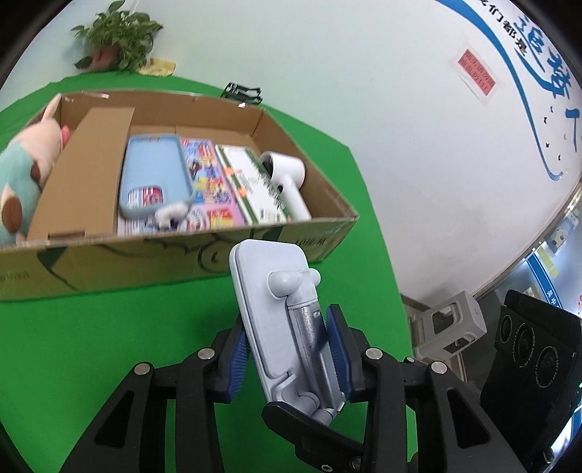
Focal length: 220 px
In this photo, of the colourful game box at (207, 189) and the white hair dryer at (287, 178), the one closer to the camera is the colourful game box.
Looking through the camera, pixel (282, 88) is about 29.3 inches away.
The real-world distance between pixel (133, 290) and the blue phone case at (153, 171) is approximately 5.1 inches.
The distance from the camera to the blue phone case at (153, 171) is 8.0 inches.
In camera coordinates, the cardboard box at (175, 251) has a depth of 5.9 inches.
The distance from the camera to the green-and-white carton at (255, 186) comes out to 10.2 inches.
The distance from the camera to the white folding phone stand at (280, 309) comes out to 4.2 inches.
The range offset of pixel (224, 71) beyond pixel (133, 290) is 20.5 inches.
